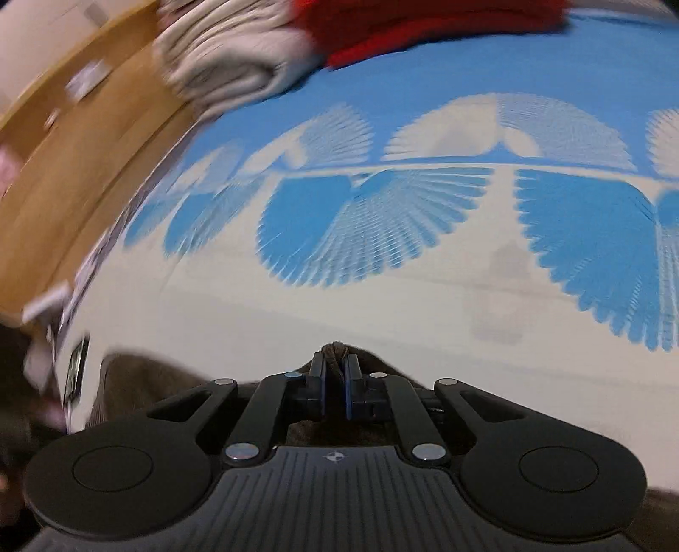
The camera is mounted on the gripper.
Q: Please estimate how far pixel (262, 193) lies from pixel (391, 388). Use centimetres. No need to be exact. Use a full sentence.
A: Going straight from pixel (262, 193) to pixel (391, 388) covers 41 cm.
Q: Compared to pixel (489, 385), how much farther from the lens is pixel (495, 177), in centimetres? No need to be exact. Use a full sentence.
A: The depth of pixel (495, 177) minus the depth of pixel (489, 385) comes out to 8 cm.
Q: Does pixel (391, 388) fall at a range of less than 4 cm from the camera? (yes/no)
A: no
Q: What distance is there between pixel (489, 385) and pixel (596, 263), in centimetres? No need to be exact. Use a full sentence.
A: Pixel (489, 385) and pixel (596, 263) sit about 12 cm from each other.
Q: Checking: how far is pixel (596, 263) from my camera right now, in centimetres? No need to be exact. Use a full sentence.
A: The depth of pixel (596, 263) is 18 cm.
Q: Work out how far pixel (152, 77) is from the camera's viewpoint. Use centimetres. No need to be exact. Use a full sentence.
A: The range from the camera to pixel (152, 77) is 79 cm.
Q: For this image, determine the depth of pixel (542, 337). Use centimetres. No need to be exact. Use a full sentence.
A: Pixel (542, 337) is at a depth of 18 cm.
Q: What's the distance from my viewpoint to pixel (262, 193), in centimetres? No need to be exact. Use a full sentence.
A: The camera sees pixel (262, 193) at a depth of 44 cm.
